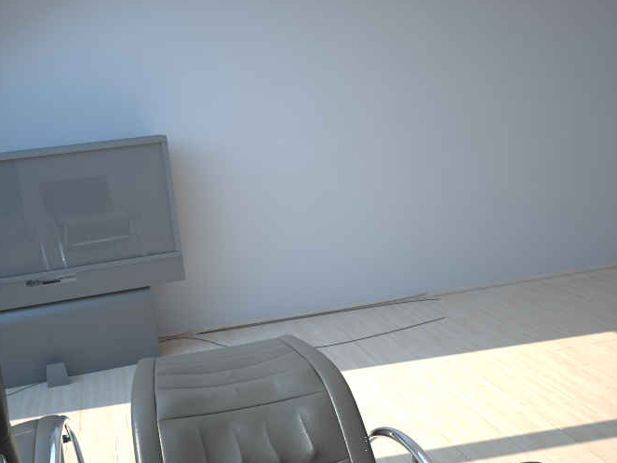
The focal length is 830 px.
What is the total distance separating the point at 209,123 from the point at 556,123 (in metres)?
2.67

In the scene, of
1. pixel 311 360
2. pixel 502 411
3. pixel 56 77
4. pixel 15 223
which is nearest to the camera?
pixel 311 360

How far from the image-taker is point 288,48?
19.1 ft

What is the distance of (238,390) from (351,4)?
3.85m

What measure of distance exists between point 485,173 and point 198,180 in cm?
217

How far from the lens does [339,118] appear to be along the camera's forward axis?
598 cm

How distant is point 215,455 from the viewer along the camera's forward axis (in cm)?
248

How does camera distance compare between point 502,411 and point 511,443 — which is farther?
point 502,411

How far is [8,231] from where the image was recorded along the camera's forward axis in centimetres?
507

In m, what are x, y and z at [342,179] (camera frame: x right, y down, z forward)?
(0.24, -0.38, 6.05)

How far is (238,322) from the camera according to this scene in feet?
19.7

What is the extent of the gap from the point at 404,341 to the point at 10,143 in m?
2.89

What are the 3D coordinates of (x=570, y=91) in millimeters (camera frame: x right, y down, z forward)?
(2004, -1063, 6386)

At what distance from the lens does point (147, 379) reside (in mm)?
2819

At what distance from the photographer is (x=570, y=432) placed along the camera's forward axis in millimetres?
3724

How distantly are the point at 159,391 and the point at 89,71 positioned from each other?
3373mm

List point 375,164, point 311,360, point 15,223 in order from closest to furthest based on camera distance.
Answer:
point 311,360 → point 15,223 → point 375,164

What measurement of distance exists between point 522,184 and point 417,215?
0.88 meters

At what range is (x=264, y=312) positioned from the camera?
6.04 metres

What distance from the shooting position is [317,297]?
6.12 metres

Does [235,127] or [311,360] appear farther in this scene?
[235,127]

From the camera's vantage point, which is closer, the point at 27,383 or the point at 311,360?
the point at 311,360

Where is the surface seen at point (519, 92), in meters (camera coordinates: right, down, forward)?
(1.59, -1.04, 6.29)
